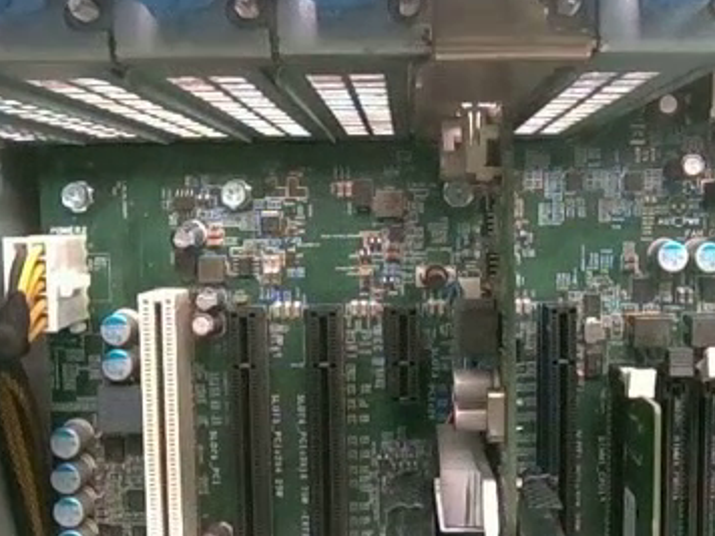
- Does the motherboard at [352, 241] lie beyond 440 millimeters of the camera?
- no
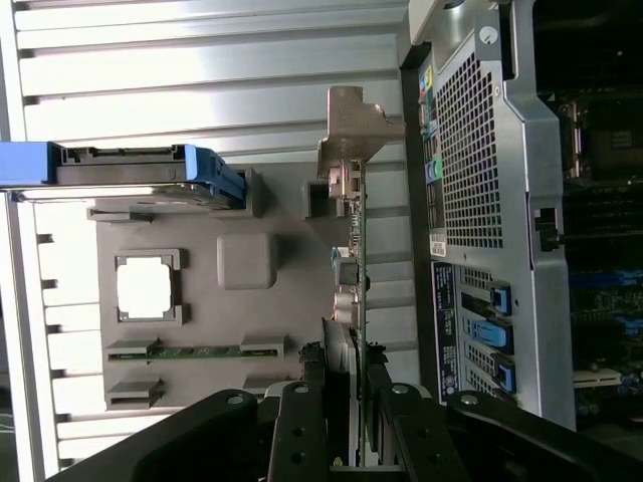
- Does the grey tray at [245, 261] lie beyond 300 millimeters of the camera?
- no
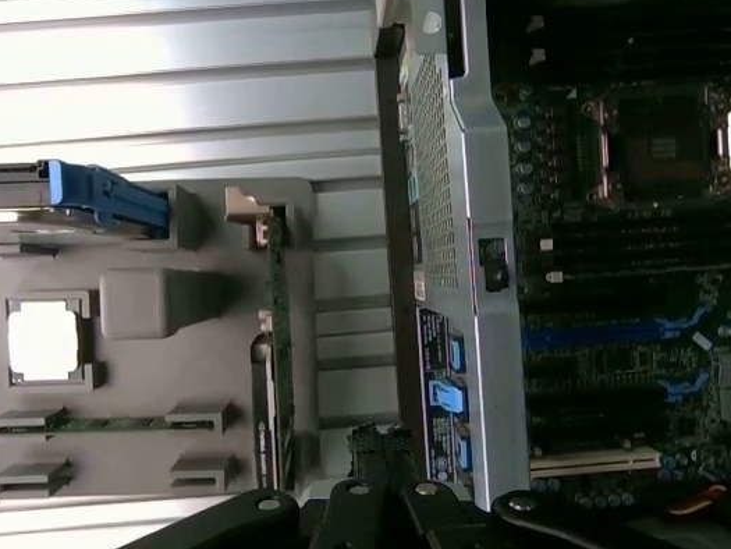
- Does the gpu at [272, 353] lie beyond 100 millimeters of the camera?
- yes
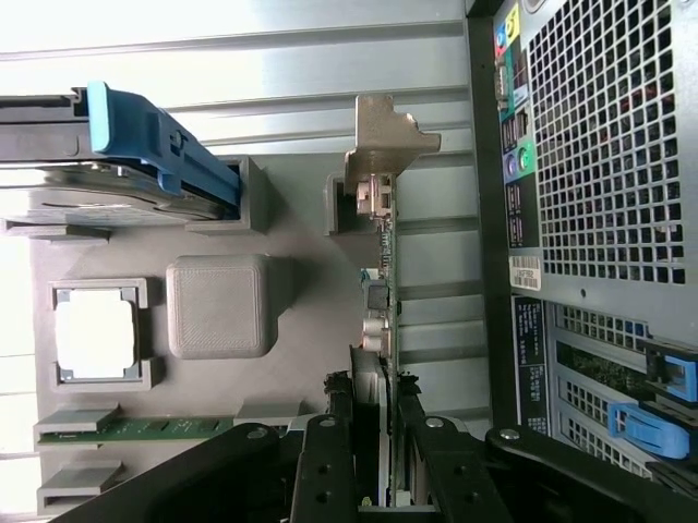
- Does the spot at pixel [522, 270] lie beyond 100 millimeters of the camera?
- yes
